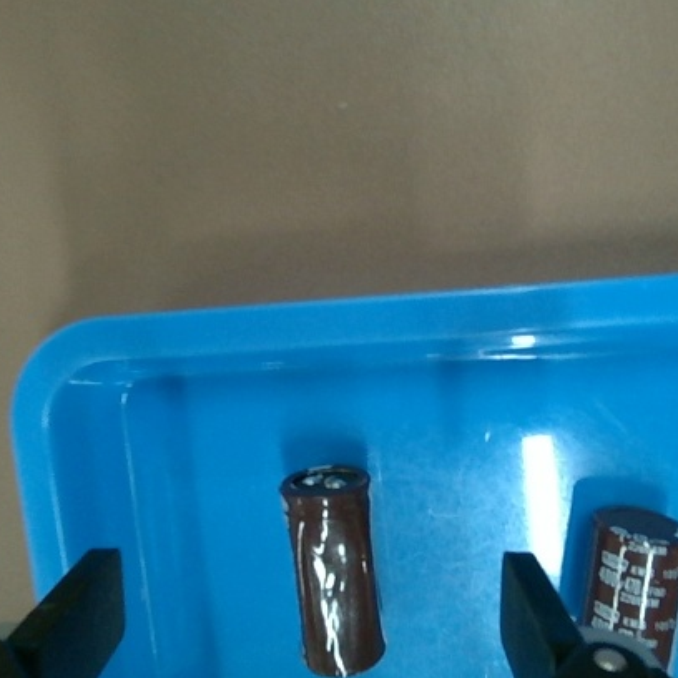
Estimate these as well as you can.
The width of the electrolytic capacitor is 0.025 meters.
